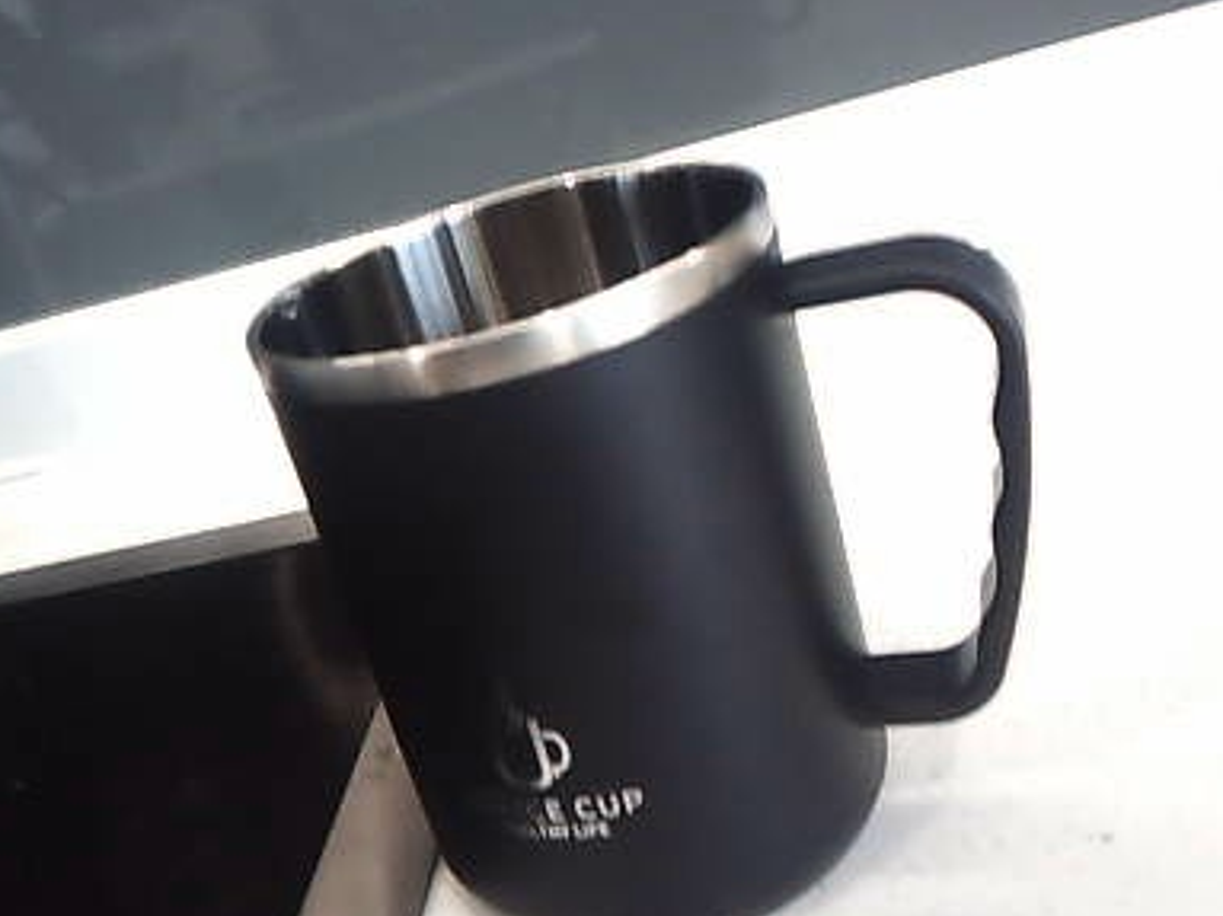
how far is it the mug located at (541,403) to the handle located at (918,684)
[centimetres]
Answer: around 8.4 centimetres
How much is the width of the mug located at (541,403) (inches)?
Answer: around 4.2 inches
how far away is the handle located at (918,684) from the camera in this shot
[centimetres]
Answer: around 23.2 centimetres
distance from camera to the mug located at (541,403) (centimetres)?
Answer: around 19.4 centimetres
